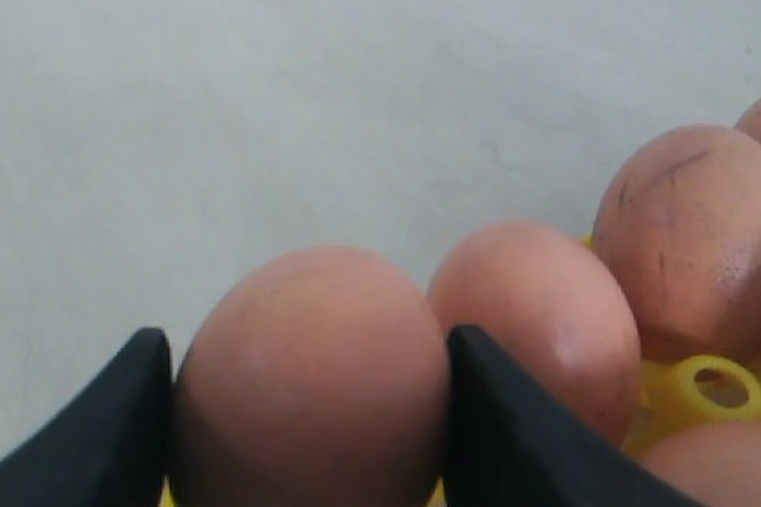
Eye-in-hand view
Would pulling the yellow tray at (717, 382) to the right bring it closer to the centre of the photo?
No.
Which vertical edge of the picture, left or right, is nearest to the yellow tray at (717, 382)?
Right.
